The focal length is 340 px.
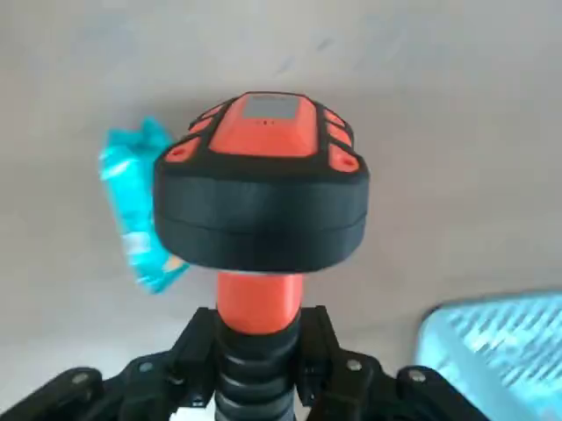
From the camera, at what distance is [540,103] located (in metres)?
0.296

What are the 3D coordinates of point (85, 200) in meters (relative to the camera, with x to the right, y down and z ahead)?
(-0.163, -0.011, 0.278)

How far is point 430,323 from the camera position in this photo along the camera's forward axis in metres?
0.366

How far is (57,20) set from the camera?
22.9cm

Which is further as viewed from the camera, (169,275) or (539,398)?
(539,398)

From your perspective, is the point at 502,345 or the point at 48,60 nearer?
the point at 48,60

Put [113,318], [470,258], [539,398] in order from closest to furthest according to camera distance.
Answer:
[113,318]
[470,258]
[539,398]

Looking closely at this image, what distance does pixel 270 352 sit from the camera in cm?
10.2

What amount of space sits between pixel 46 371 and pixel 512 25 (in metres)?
0.527

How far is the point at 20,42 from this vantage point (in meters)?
0.231

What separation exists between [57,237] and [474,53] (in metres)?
0.379

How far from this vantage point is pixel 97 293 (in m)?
0.313

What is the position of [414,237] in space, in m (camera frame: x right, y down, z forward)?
(0.128, 0.023, 0.333)

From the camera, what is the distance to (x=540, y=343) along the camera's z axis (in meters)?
0.416

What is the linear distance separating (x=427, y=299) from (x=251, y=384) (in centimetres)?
31.3

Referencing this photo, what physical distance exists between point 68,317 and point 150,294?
0.081m

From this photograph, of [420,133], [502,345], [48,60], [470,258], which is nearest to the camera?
[48,60]

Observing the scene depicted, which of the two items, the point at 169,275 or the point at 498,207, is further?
the point at 498,207

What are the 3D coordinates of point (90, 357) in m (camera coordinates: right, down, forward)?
(-0.195, 0.145, 0.339)

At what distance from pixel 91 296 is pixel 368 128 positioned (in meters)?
0.292

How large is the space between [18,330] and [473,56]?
470 mm

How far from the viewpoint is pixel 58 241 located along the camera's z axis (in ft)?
0.947

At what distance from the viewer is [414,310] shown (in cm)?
37.0
